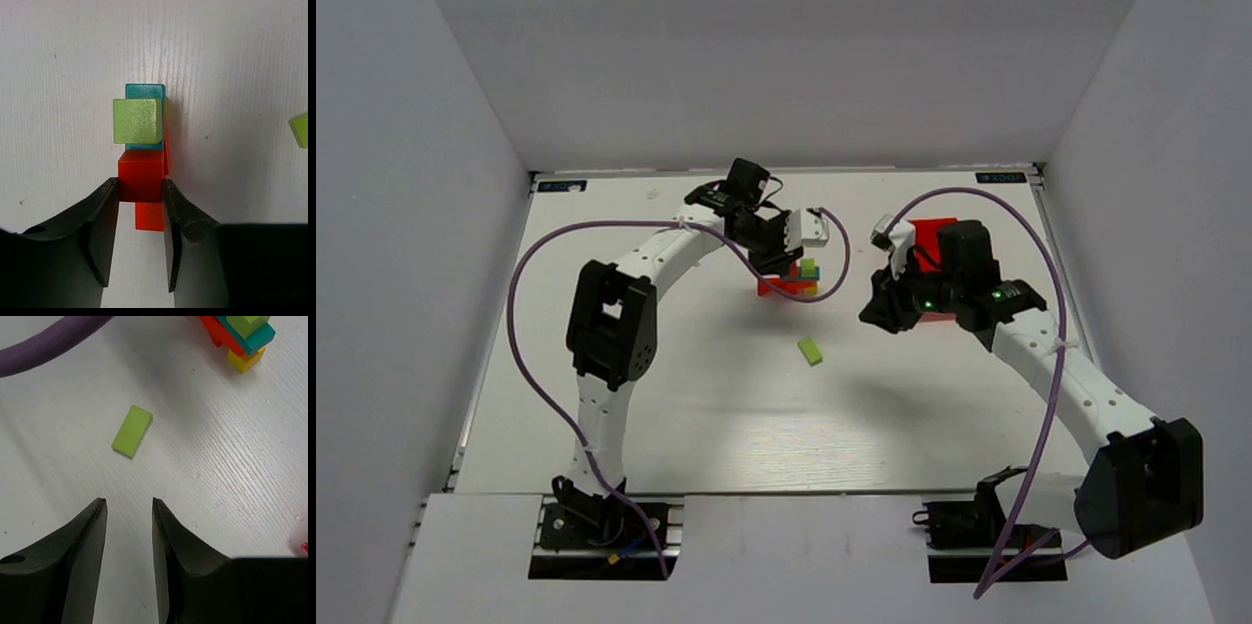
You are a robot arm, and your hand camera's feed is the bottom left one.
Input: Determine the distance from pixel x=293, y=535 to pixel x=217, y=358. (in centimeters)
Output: About 20 cm.
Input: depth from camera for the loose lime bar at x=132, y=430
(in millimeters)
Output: About 314 mm.
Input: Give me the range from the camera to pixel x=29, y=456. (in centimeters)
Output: About 34 cm.
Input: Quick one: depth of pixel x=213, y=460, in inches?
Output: About 12 in.
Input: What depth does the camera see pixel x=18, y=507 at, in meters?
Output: About 0.33 m.
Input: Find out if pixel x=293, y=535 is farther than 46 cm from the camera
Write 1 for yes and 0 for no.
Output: 0
